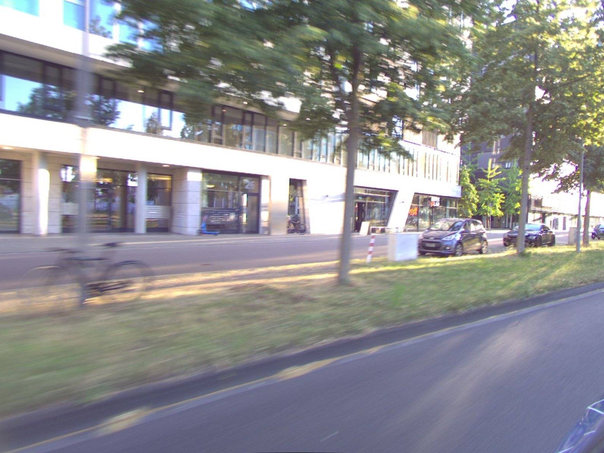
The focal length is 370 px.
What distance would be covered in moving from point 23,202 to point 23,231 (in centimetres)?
119

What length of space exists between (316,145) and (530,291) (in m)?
5.60

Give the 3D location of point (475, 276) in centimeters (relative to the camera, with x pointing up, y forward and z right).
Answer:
(-109, 849, 391)

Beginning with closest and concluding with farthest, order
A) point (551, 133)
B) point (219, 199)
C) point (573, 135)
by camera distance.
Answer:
point (551, 133) < point (573, 135) < point (219, 199)

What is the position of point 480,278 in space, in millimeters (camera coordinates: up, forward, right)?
(-1115, 8422, 3994)

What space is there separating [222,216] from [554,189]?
55.5 ft

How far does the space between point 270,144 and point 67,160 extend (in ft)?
35.0

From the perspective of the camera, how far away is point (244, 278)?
25.5ft

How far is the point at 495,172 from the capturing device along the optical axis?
44.8 meters

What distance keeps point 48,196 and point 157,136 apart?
18.0 ft

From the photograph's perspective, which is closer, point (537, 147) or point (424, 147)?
point (537, 147)

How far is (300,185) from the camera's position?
2491 cm

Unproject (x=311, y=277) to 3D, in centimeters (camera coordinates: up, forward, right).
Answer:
(-106, 812, 20)

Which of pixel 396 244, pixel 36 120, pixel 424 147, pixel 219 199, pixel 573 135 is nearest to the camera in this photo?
pixel 396 244

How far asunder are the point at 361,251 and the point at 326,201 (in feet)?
33.8

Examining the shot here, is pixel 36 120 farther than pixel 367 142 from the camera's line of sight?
Yes

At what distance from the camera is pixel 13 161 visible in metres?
16.1

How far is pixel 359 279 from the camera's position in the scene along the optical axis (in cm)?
770

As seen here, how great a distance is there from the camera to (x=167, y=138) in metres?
18.3

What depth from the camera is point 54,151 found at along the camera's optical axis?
15.6 metres

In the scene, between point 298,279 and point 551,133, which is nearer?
point 298,279

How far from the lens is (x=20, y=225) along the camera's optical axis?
16403 millimetres

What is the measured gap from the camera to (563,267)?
420 inches
